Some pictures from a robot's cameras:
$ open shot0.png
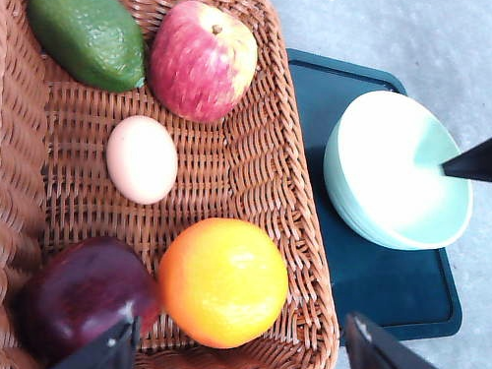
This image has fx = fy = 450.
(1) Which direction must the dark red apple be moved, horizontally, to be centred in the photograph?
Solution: Right
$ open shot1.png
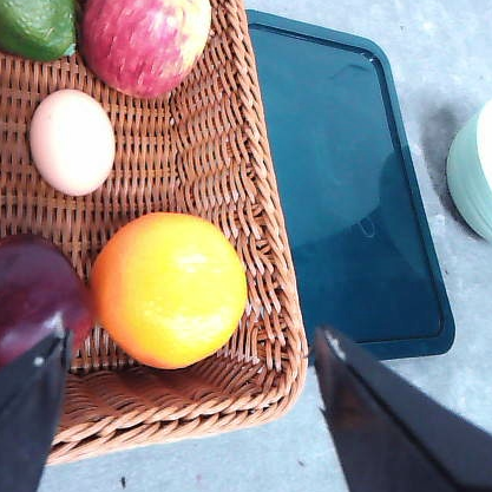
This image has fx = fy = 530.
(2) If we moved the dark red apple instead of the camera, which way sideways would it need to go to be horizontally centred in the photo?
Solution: Right
